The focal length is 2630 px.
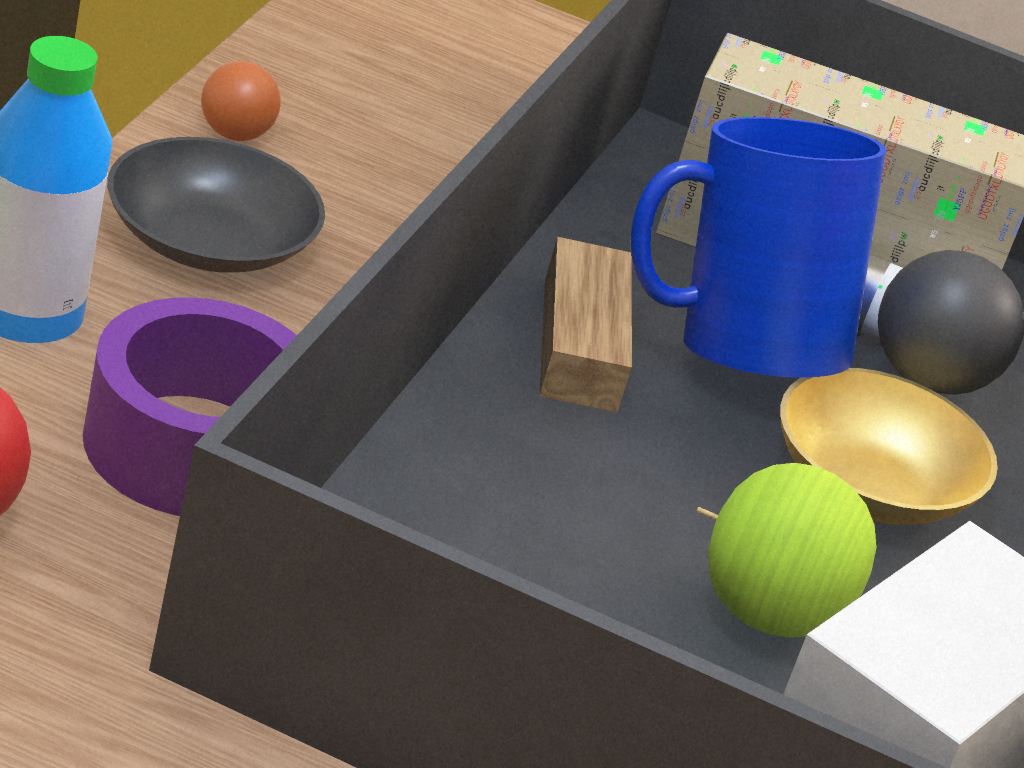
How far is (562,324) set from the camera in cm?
130.0

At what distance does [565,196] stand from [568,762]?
1.639 ft

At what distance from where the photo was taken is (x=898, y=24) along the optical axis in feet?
4.812

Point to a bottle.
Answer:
(50, 192)

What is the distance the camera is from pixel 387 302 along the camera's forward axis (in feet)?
3.857

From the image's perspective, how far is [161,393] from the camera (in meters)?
1.230

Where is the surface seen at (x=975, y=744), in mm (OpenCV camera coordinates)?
(183, 142, 1038)

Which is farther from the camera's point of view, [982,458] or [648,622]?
[982,458]

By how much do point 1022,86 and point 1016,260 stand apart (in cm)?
10.8

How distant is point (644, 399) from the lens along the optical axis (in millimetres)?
1314

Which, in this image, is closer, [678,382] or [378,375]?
[378,375]

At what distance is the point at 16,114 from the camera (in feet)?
3.889

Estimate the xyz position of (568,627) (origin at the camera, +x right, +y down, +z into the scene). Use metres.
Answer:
(0.021, 0.092, 0.989)

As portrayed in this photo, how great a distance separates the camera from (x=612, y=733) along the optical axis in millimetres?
1006

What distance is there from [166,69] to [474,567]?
7.624ft

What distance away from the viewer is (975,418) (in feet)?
4.492

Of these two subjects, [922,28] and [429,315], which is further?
[922,28]

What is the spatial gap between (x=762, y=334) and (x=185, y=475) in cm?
30.6
